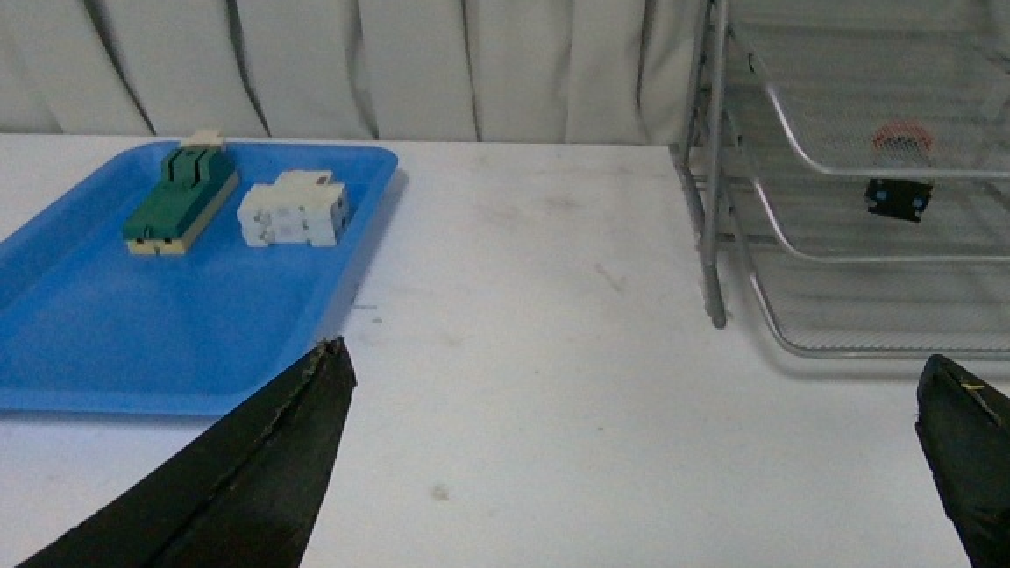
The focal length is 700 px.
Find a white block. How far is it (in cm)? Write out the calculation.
Location: (291, 209)
Endpoints: (239, 209), (348, 209)
Apparent size = 348 - 239 = 109 px
Actual size ~ 8.4 cm
Distance = focal length * actual size / apparent size = 700 * 8.4 / 109 = 53.9 cm
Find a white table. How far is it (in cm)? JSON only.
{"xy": [528, 349], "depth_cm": 47.5}
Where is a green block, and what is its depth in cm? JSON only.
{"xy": [181, 198], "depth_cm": 57.6}
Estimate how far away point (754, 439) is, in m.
0.414
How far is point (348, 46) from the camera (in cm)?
68.4
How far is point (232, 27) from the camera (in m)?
0.685
